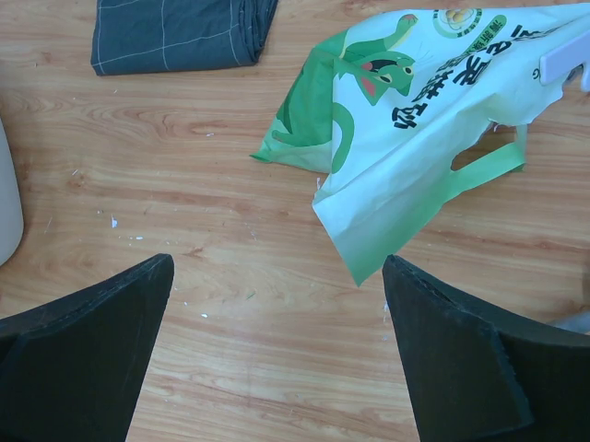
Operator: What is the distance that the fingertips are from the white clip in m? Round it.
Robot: About 0.24 m
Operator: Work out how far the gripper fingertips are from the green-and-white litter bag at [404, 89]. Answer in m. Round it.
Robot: About 0.22 m
